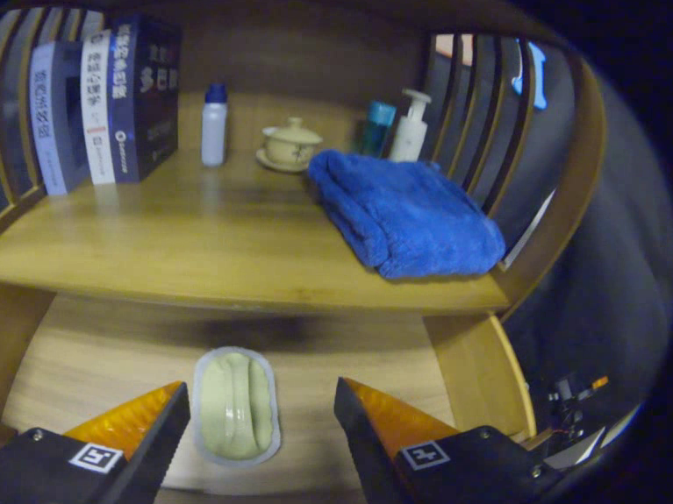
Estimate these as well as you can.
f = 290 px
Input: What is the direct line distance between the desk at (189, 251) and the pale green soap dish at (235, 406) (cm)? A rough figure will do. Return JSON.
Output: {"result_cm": 16}
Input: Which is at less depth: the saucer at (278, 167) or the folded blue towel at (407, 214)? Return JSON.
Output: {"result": "folded blue towel"}
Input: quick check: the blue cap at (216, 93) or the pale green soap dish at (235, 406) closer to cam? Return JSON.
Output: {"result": "pale green soap dish"}
